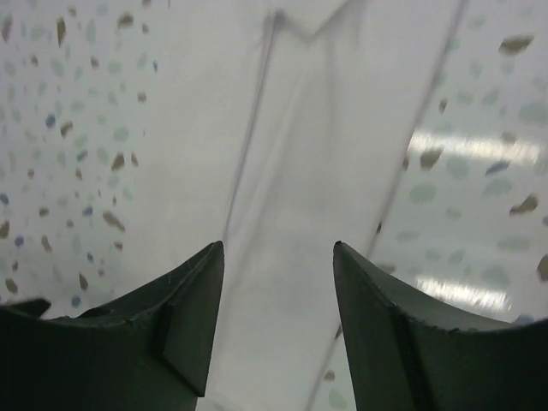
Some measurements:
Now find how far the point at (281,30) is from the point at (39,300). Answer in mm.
307 mm
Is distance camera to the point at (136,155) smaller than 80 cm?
yep
